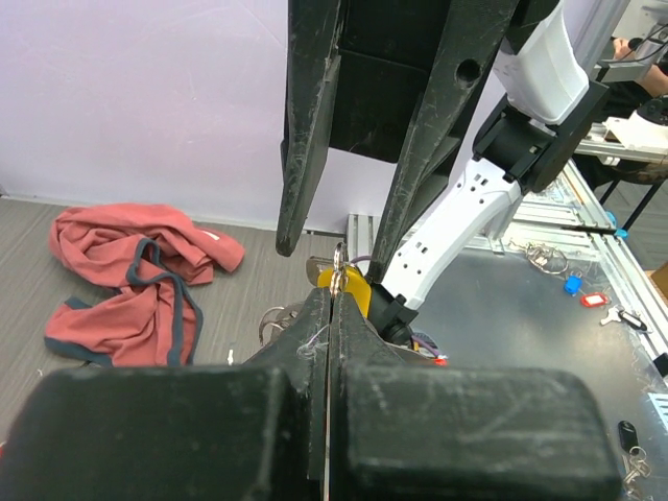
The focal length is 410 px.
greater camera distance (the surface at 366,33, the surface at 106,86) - The surface at 106,86.
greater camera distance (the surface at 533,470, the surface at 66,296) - The surface at 66,296.
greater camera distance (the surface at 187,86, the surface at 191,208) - The surface at 191,208.
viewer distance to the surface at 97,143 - 72.9 cm.
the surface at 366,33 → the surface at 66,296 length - 64.2 cm.
